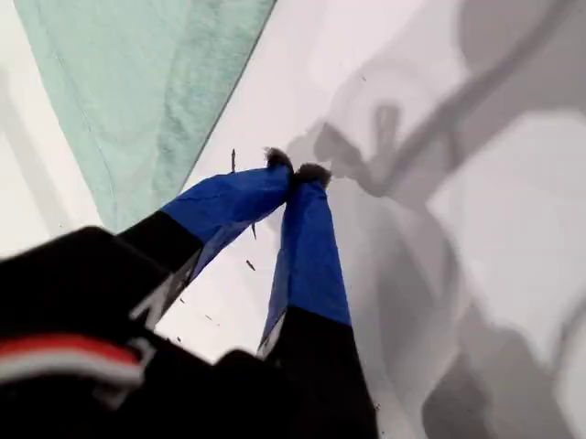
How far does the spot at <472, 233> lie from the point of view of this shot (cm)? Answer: approximately 14.2cm
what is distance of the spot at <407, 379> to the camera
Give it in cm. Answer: approximately 17.6cm
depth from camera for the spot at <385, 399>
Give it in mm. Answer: approximately 186mm
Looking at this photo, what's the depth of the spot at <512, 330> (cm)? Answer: approximately 14.3cm
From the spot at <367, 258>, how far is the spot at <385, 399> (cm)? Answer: approximately 6.1cm
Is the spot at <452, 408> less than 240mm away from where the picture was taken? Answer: yes
